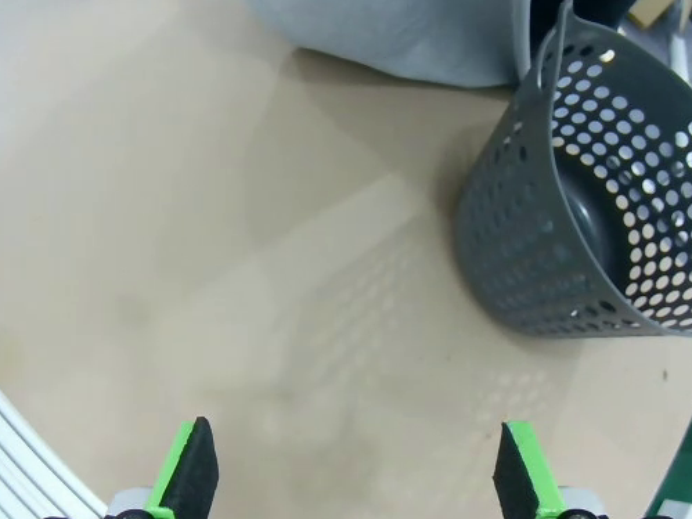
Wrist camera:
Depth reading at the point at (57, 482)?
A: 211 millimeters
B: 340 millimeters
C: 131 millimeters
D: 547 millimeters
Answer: B
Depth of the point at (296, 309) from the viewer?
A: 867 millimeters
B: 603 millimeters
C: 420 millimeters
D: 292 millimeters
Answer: C
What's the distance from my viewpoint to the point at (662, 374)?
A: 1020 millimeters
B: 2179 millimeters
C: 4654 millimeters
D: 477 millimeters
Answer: D
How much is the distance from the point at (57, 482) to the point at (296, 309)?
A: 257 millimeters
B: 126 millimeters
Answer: A
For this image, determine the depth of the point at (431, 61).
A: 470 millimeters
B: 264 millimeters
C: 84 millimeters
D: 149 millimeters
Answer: A
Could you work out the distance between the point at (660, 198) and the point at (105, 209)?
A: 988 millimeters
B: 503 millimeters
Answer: B
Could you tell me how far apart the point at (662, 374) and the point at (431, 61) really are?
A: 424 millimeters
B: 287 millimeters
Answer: A
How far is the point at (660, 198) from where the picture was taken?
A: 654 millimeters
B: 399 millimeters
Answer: B
